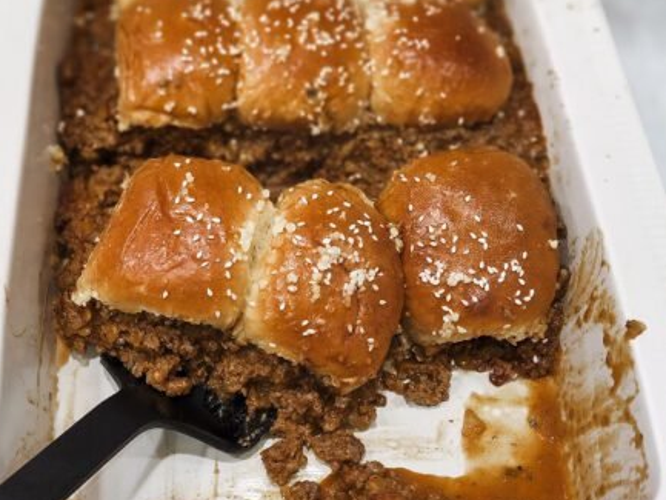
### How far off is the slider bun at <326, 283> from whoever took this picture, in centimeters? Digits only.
41.6

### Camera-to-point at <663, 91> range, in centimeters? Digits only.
56.0

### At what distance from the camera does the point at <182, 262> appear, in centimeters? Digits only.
42.0

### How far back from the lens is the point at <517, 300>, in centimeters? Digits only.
42.8

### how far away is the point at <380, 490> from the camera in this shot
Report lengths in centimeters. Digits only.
41.6

